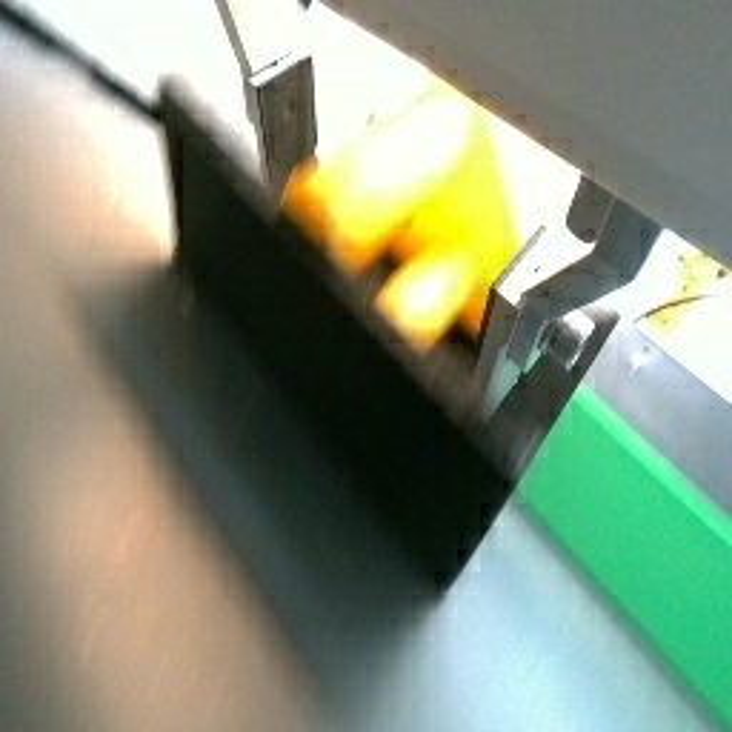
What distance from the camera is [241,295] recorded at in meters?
0.125

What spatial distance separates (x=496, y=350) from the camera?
12.5 cm

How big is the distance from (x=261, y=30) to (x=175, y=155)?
0.040 metres

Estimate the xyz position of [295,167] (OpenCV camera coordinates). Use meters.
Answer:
(-0.020, -0.049, 0.146)

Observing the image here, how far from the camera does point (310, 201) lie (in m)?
0.102

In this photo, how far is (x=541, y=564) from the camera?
181mm

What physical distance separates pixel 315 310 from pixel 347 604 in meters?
0.048

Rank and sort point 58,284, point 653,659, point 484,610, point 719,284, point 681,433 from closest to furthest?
point 58,284 → point 484,610 → point 653,659 → point 681,433 → point 719,284

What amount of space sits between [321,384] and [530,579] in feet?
0.337

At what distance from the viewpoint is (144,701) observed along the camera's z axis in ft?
0.169

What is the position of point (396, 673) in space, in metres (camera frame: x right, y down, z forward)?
(0.007, 0.043, 0.082)

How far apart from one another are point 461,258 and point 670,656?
0.536ft

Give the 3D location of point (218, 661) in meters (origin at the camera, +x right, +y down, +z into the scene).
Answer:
(-0.019, 0.031, 0.061)

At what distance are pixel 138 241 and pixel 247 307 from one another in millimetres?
50

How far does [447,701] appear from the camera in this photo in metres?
0.085

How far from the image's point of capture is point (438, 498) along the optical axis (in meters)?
0.097

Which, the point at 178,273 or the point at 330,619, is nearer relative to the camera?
the point at 330,619

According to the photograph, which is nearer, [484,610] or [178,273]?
[484,610]

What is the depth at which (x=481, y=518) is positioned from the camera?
9.0 centimetres

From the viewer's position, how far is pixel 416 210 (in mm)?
120

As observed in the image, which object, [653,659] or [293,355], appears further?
[653,659]

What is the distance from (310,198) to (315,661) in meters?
0.072

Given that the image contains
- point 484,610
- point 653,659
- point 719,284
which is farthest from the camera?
point 719,284
